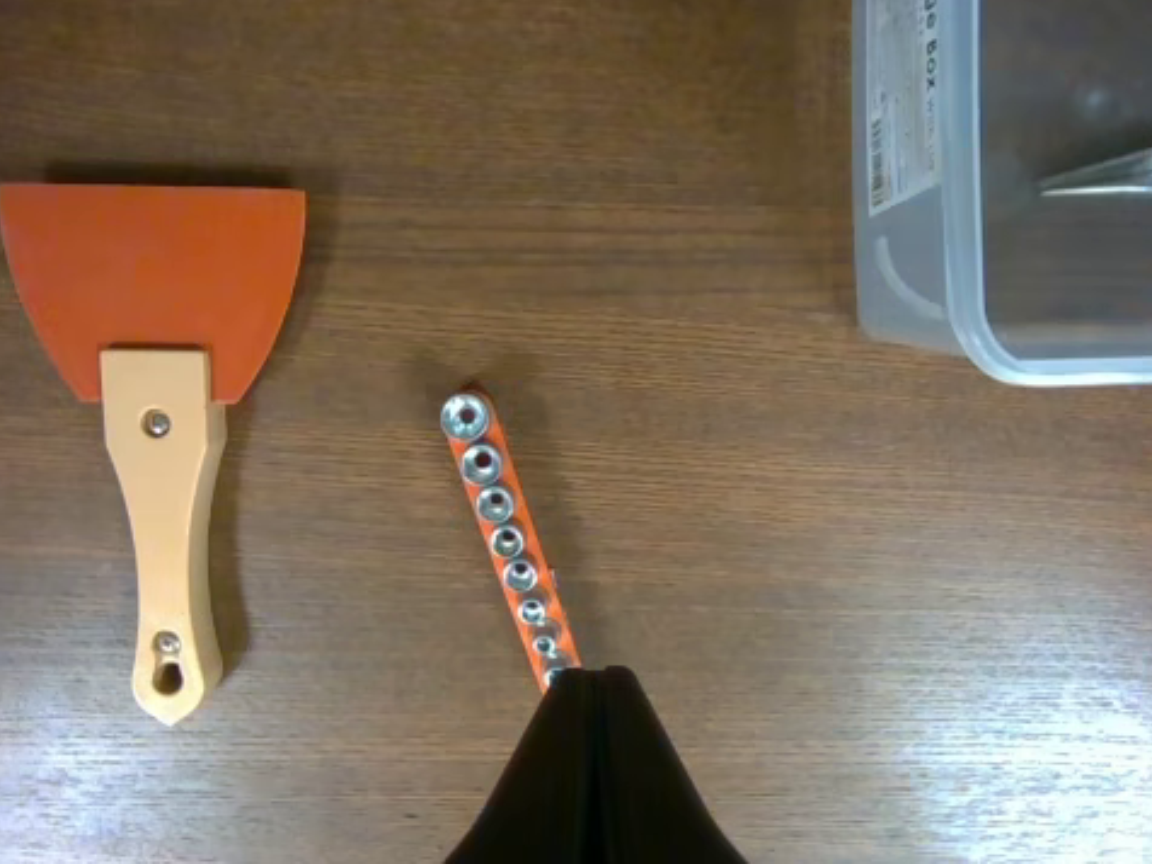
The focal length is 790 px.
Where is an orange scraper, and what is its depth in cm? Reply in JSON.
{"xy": [151, 267], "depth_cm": 25.5}
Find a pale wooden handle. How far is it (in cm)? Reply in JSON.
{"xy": [160, 412], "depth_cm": 25.9}
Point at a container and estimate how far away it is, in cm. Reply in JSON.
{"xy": [1119, 286], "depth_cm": 28.3}
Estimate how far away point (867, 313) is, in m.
0.272
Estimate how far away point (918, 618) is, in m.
0.293
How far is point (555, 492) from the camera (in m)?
0.282
